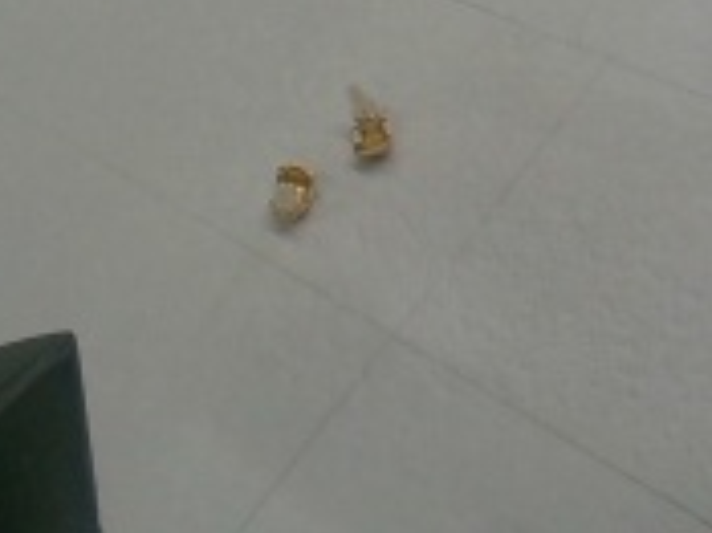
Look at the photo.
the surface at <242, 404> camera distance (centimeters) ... 19.6
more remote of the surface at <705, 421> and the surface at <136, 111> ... surface at <136, 111>
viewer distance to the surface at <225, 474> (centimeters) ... 18.9
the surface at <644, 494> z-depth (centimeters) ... 16.5
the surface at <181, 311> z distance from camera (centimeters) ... 21.3
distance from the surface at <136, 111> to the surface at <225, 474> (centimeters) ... 11.1
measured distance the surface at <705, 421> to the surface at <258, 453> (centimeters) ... 9.3
